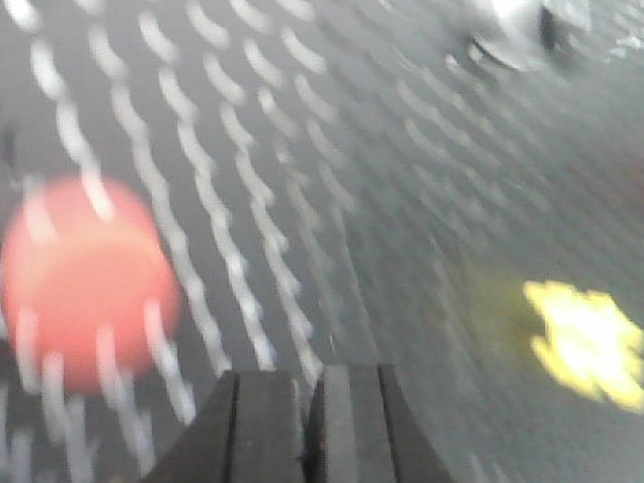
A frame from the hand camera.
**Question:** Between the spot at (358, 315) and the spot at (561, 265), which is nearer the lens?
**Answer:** The spot at (358, 315).

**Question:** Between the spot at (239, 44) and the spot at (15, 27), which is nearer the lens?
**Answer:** The spot at (15, 27).

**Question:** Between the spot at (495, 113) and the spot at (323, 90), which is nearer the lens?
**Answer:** The spot at (323, 90).

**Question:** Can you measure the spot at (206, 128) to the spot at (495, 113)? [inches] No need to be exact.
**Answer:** 6 inches.

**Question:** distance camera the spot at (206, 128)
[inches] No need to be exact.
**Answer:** 8 inches.

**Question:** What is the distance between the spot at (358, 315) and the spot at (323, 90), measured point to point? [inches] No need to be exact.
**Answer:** 3 inches.

